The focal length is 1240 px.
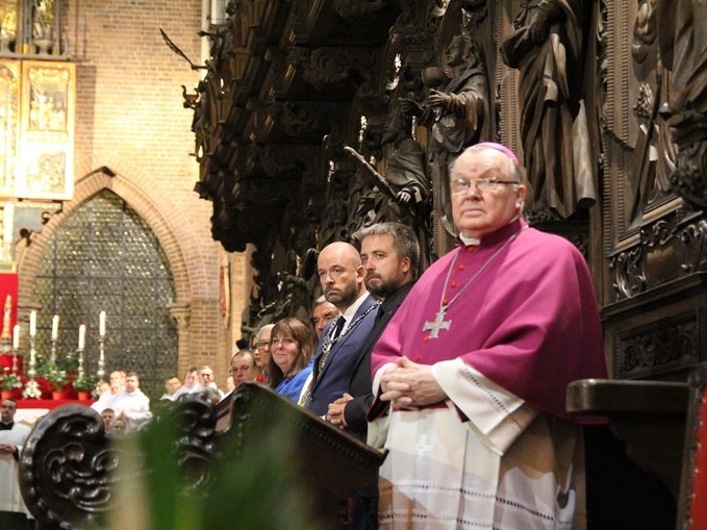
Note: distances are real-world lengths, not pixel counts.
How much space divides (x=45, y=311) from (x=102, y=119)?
4.01 meters

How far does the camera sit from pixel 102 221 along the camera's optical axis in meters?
25.1

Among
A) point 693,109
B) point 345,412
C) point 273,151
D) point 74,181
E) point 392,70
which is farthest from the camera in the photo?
point 74,181

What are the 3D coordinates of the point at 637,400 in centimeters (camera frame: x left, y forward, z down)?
(-77, 337, 37)

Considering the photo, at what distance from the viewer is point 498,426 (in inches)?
141

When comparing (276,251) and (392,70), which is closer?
(392,70)

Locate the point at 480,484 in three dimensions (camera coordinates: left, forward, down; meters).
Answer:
(-0.37, 3.61, 0.64)

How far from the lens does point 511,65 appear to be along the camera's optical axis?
5.88 m

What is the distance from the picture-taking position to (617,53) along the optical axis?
17.0ft

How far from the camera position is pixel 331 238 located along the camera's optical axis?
1154 cm

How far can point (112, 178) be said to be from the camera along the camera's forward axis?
980 inches

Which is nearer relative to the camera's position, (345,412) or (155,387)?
(155,387)

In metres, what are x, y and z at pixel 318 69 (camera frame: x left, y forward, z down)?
(0.30, 10.64, -1.68)

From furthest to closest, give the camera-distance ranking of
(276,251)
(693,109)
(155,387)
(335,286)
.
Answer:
1. (276,251)
2. (335,286)
3. (693,109)
4. (155,387)

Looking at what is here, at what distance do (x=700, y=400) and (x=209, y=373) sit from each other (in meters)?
11.1

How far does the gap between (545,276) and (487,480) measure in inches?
24.5

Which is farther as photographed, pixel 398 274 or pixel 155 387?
pixel 398 274

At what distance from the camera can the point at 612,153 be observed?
17.3 ft

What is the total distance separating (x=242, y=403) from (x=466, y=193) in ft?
3.52

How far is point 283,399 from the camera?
3256 mm

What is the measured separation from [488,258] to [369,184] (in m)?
5.92

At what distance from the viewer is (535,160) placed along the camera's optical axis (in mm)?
5611

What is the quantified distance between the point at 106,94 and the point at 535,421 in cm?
2234
